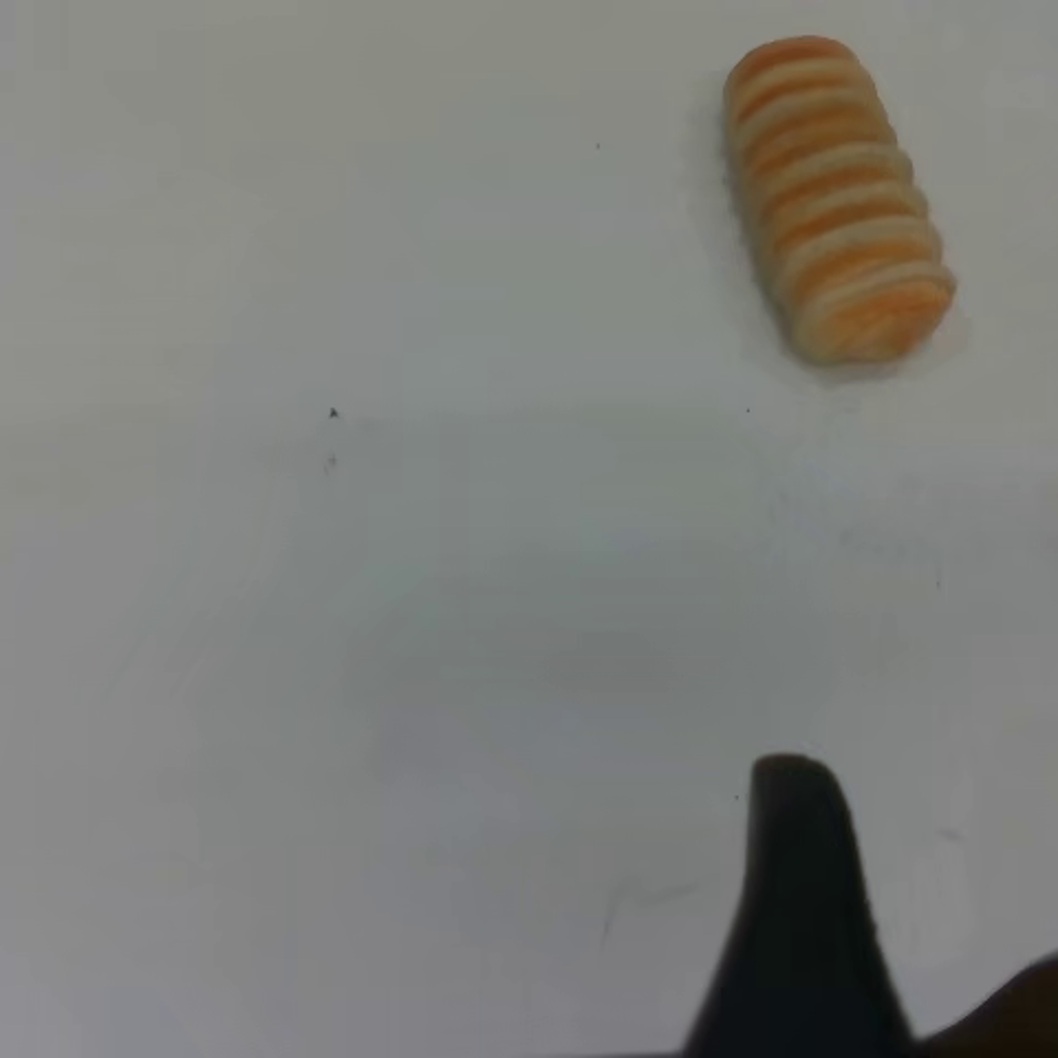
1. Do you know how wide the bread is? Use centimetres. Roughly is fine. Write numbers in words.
Six centimetres.
